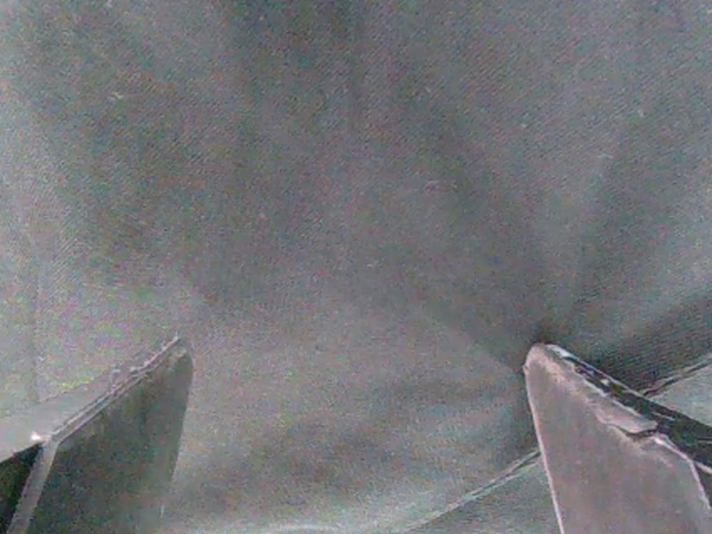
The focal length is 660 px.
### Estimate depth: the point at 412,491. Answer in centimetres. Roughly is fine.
16

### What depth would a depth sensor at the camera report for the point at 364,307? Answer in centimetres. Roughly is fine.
15

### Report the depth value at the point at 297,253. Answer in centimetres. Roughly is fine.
15

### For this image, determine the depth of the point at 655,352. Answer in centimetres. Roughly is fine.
13

